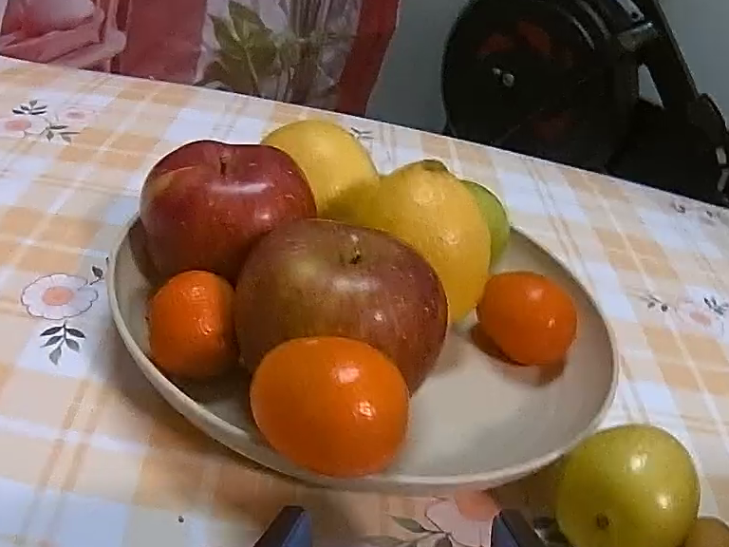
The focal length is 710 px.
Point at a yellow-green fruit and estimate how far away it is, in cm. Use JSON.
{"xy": [626, 495], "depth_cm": 19.8}
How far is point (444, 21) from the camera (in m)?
1.535
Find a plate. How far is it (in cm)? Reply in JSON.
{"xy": [488, 423], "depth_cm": 25.6}
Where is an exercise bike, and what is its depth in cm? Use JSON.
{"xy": [546, 53], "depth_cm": 131.4}
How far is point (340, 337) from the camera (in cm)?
19.6
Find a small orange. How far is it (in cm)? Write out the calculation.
Pixel: (329, 401)
Edge pixels: (250, 401), (407, 411)
Span in the image = √((407 − 250)² + (411 − 401)²) = 157 px
Real span ≈ 3.9 cm
Depth = focal length × real span ÷ span in the image = 710 × 3.9 ÷ 157 = 17.6 cm
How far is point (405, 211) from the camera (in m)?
0.247
